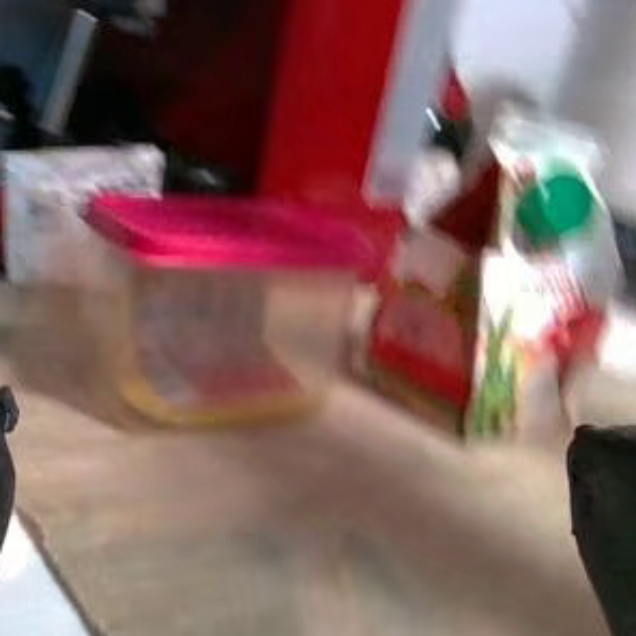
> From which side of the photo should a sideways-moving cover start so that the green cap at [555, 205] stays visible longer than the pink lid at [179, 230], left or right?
left
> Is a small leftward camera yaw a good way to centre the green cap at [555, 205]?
no
